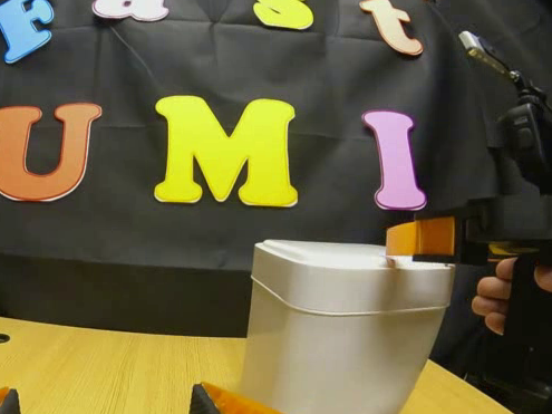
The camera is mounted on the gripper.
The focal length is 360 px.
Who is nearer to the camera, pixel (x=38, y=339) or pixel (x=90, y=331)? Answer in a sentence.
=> Pixel (x=38, y=339) is nearer the lens.
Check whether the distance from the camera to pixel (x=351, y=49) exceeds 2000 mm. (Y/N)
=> N
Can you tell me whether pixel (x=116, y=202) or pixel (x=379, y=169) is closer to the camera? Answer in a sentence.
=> Pixel (x=116, y=202) is nearer.
